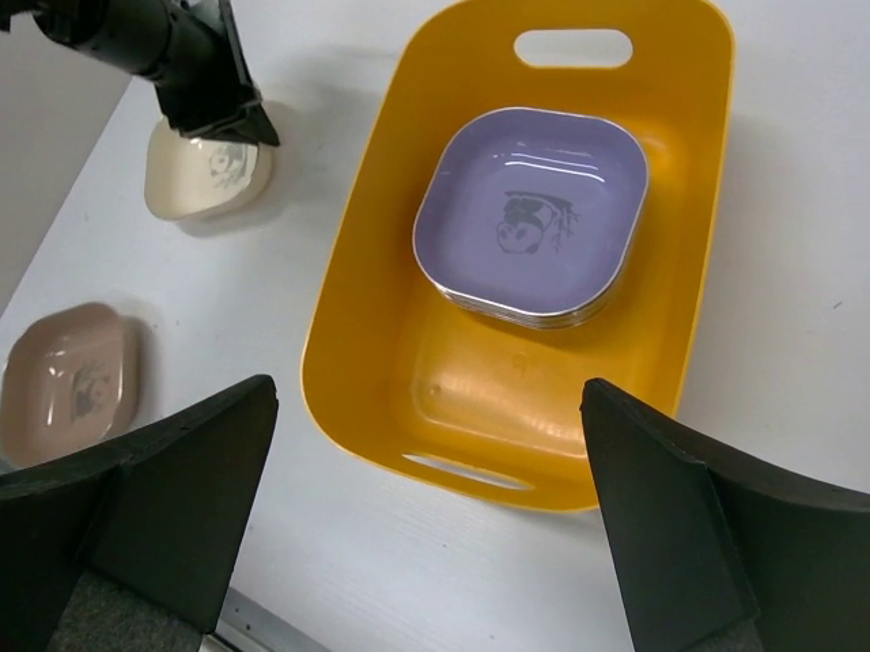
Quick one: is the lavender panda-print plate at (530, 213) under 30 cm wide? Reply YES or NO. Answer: YES
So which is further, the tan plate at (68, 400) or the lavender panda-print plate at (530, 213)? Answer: the tan plate
